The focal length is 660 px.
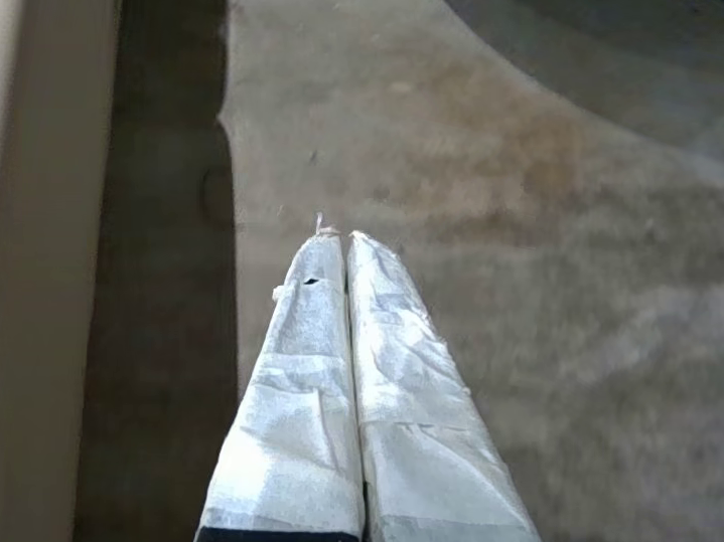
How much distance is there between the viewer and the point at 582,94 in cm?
94.8

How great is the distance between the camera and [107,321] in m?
0.71

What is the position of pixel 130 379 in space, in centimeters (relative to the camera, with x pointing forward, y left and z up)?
(68.5, 25.4, -11.9)

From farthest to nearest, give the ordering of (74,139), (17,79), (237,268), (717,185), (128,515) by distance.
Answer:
(717,185) → (237,268) → (128,515) → (74,139) → (17,79)

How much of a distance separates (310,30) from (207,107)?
7.85 inches

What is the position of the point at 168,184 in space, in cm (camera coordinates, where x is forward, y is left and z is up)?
(80.0, 24.5, 10.9)

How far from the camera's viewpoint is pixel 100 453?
647 mm

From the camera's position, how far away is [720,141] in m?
0.94

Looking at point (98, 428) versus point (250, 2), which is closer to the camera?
point (98, 428)

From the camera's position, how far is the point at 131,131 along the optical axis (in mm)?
827

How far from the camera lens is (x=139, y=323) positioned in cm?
71.5

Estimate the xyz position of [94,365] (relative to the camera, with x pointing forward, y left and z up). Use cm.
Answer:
(68.2, 29.5, -10.4)

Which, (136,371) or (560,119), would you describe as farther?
(560,119)

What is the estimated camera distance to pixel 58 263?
43.7 cm

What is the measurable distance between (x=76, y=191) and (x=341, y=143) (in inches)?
17.06

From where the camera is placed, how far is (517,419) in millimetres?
728

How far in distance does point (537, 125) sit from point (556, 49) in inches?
5.72

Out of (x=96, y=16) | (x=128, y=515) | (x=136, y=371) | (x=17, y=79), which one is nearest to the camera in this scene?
(x=17, y=79)

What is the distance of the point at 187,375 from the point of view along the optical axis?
697 mm

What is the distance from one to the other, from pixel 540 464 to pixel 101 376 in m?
0.48

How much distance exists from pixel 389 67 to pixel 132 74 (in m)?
0.35

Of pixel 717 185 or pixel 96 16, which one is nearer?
pixel 96 16

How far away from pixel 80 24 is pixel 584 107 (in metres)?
0.68
